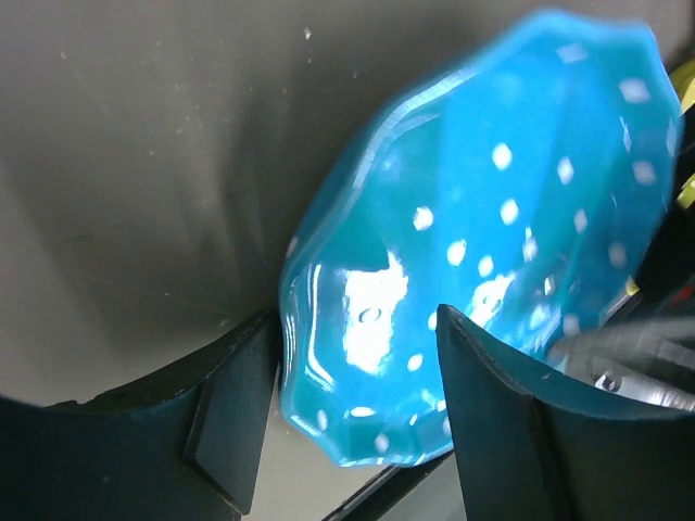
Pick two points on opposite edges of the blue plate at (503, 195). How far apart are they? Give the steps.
Real size ≈ 18.6 cm
Edge pixels: (281, 393), (664, 72)
Apparent size = √((664 - 281)² + (393 - 72)²) = 500 px
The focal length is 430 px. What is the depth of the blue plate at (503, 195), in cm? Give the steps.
Distance = focal length × real size / apparent size = 430 × 18.6 / 500 = 16.0 cm
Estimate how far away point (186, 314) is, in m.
0.129
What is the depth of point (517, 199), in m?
0.182
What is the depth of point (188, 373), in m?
0.087
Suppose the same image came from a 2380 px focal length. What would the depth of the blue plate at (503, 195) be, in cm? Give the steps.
Distance = focal length × real size / apparent size = 2380 × 18.6 / 500 = 88.5 cm
